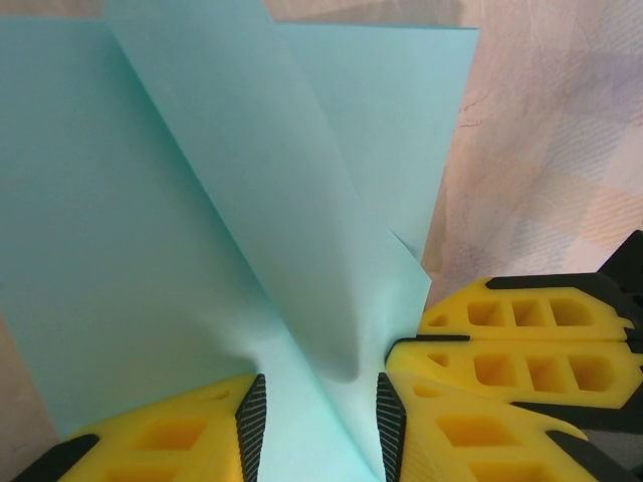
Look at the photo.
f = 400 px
[INFO] pixel (432,44) z-depth (centimeters): 8.3
[INFO] distance from camera to pixel (372,231) (centimeters): 9.0
[INFO] 3D dist pixel (534,108) to pixel (467,403) (centimeters): 10.9
[INFO] pixel (395,66) z-depth (centimeters): 7.9
[INFO] farther target (pixel (94,341), pixel (593,331)): pixel (593,331)
[INFO] camera range to pixel (534,108) (centimeters): 13.4
